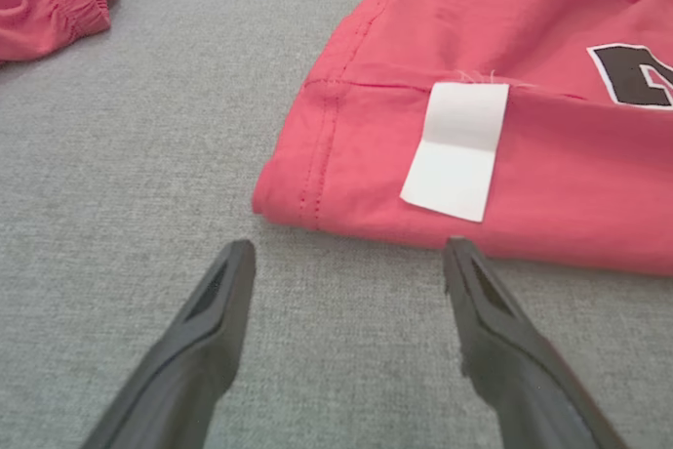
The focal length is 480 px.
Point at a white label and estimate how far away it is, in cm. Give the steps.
Pixel: (453, 161)
Edge pixels: (422, 137), (495, 154)
Size in pixels = √((495 − 422)² + (154 − 137)²) = 75 px
Real size ≈ 2.5 cm
Depth = focal length × real size ÷ size in pixels = 480 × 2.5 ÷ 75 = 16.0 cm
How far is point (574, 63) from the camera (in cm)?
21.6
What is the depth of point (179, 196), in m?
0.168
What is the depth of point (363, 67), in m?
0.194
